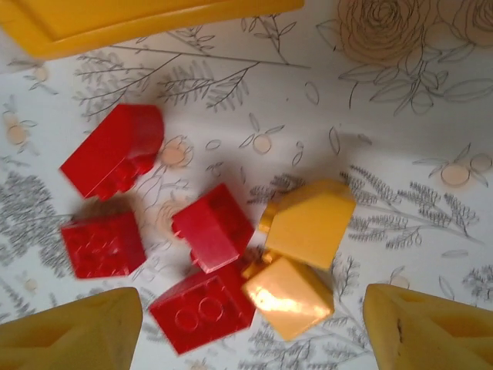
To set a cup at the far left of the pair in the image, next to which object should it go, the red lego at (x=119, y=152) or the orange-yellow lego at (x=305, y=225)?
the red lego

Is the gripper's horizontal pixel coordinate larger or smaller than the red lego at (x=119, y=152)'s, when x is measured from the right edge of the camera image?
smaller

